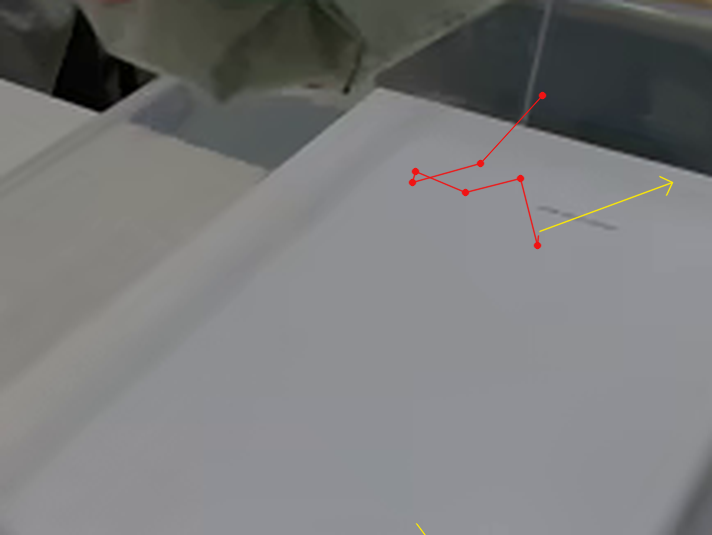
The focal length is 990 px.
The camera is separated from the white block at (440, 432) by 323 millimeters.
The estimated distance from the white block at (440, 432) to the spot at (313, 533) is 56 millimeters.
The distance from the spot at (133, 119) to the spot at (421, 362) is 151 millimeters.
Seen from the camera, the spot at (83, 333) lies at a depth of 365 millimeters.
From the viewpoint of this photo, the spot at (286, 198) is 423 millimeters away.
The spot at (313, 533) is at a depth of 294 millimeters.
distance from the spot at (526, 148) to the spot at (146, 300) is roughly 179 millimeters
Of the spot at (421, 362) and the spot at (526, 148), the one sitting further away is the spot at (526, 148).
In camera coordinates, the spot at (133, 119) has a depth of 393 millimeters.
